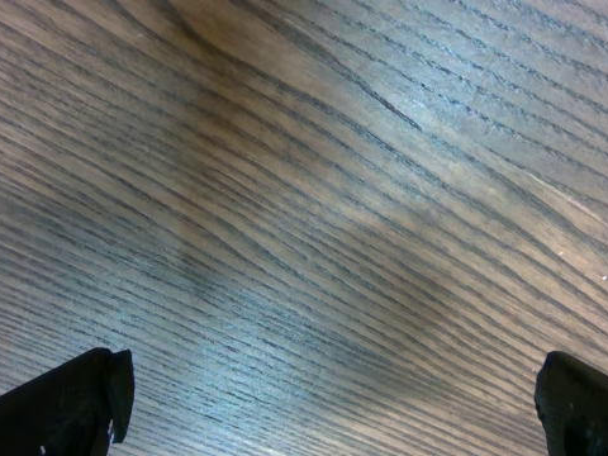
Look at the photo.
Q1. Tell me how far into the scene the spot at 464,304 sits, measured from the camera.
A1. 13.2 centimeters

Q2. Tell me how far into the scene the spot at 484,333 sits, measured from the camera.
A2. 13.5 centimeters

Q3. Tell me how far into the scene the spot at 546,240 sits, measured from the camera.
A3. 12.6 centimeters

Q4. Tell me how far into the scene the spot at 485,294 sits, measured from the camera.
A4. 13.1 centimeters

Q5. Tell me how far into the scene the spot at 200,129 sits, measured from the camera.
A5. 11.3 centimeters

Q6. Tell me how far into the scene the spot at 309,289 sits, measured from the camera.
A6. 12.8 centimeters

